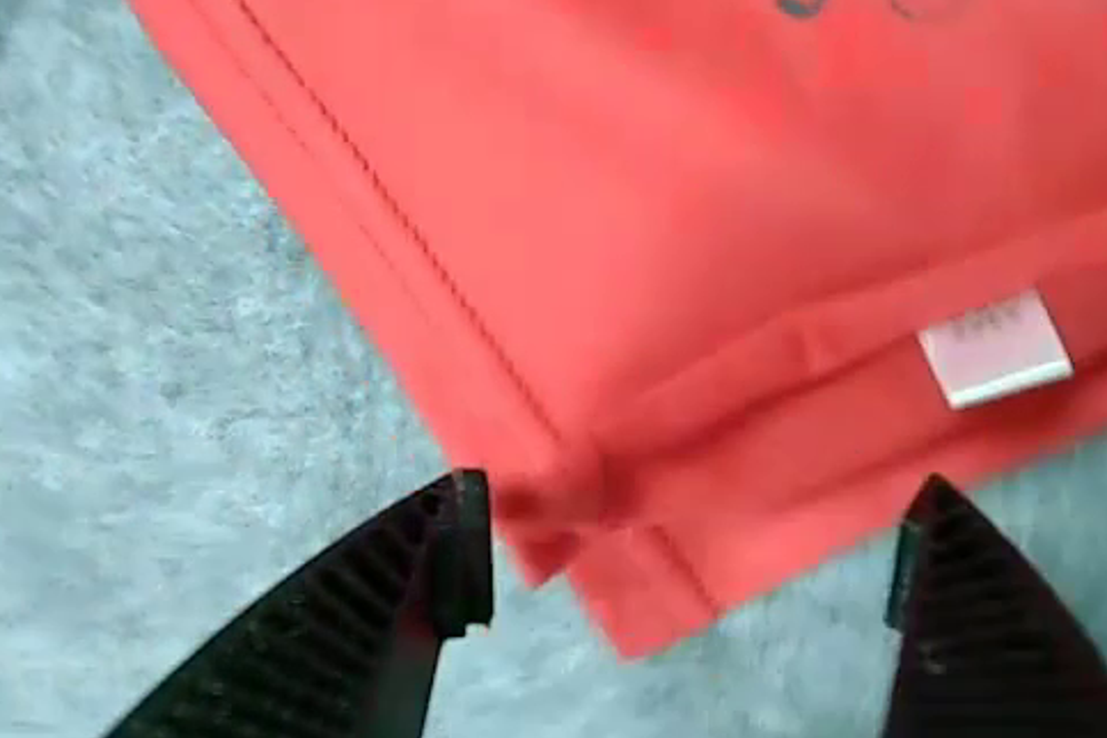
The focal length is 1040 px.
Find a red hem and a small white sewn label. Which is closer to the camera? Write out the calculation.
Red hem: at (613, 585), depth ≈ 17.2 cm
Small white sewn label: at (995, 351), depth ≈ 14.8 cm
Compare the depths: 14.8 < 17.2
Closer: small white sewn label
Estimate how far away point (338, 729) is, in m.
0.087
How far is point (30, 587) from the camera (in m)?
0.211
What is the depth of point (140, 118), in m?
0.185
